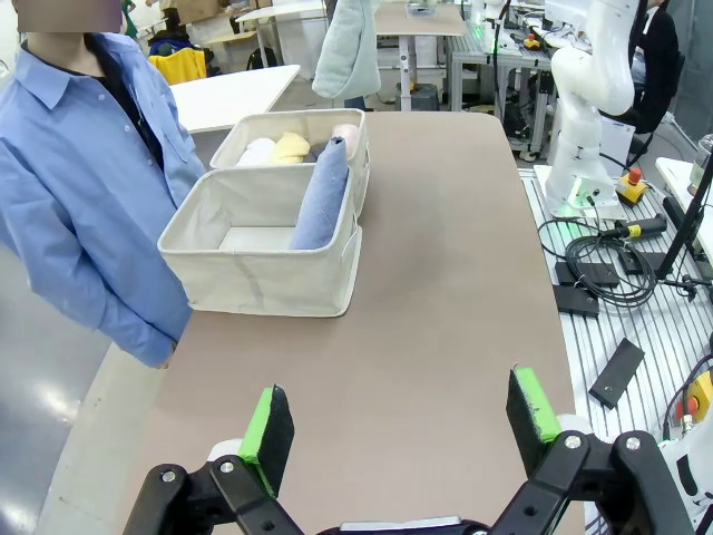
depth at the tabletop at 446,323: 59 centimeters
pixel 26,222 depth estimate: 48 centimeters
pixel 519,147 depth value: 256 centimeters
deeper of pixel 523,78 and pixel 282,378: pixel 523,78
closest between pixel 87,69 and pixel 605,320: pixel 87,69
